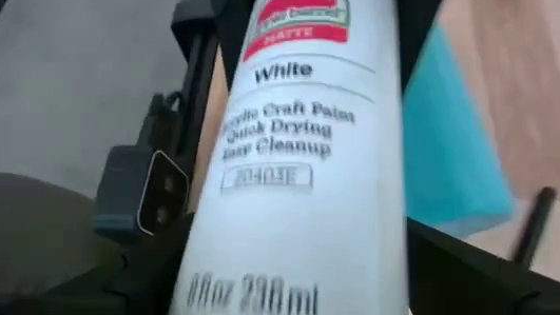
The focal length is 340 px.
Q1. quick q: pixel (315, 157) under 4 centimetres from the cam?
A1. no

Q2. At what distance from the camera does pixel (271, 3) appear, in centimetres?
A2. 9.4 centimetres

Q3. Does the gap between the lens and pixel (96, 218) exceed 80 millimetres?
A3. yes

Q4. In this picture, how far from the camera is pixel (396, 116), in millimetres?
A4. 81 millimetres

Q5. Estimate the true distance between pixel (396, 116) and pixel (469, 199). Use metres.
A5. 0.091 metres

